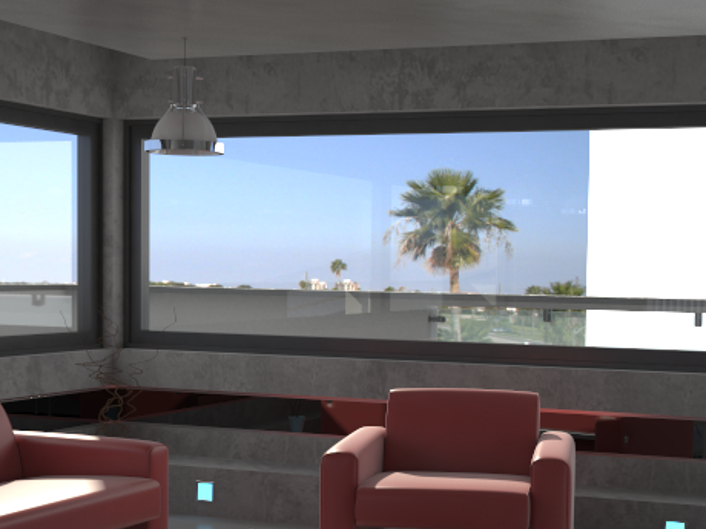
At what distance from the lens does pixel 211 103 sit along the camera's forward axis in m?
8.71

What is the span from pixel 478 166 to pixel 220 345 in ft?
6.77

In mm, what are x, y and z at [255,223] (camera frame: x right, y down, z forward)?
(-615, -260, 8795)

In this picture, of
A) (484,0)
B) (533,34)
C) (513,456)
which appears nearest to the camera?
(484,0)

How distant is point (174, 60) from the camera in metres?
8.83

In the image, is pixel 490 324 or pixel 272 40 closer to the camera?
pixel 272 40

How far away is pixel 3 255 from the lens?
8294 mm

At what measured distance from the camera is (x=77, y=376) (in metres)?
8.69

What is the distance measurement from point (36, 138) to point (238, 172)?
1247mm

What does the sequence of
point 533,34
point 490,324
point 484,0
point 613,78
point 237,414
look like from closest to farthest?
1. point 484,0
2. point 533,34
3. point 613,78
4. point 490,324
5. point 237,414

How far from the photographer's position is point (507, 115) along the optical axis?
800 centimetres

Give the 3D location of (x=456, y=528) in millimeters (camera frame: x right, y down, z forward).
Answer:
(473, 1208, 6158)

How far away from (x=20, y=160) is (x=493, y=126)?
2.85m

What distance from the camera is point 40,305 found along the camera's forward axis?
8.60 meters

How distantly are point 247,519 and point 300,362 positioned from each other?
1.01 m

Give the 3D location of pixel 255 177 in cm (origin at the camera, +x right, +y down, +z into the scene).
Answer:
(-61, -55, 880)

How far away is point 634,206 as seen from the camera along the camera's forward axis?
7.74 m

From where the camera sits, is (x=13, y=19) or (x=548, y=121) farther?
(x=548, y=121)

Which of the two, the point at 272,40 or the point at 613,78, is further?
the point at 613,78

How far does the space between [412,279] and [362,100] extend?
1.12 metres

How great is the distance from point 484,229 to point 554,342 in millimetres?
805

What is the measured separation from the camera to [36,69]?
8326 millimetres

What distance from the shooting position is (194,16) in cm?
626
